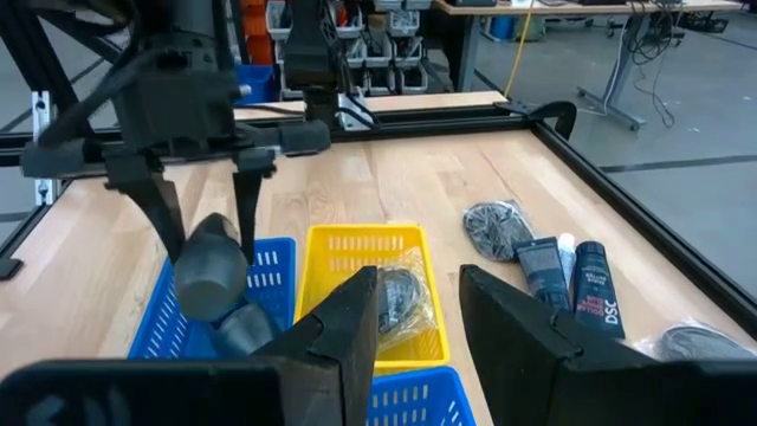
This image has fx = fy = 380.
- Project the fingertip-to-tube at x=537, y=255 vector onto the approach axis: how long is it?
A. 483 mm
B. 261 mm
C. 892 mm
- B
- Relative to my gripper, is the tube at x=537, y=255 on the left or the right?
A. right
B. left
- A
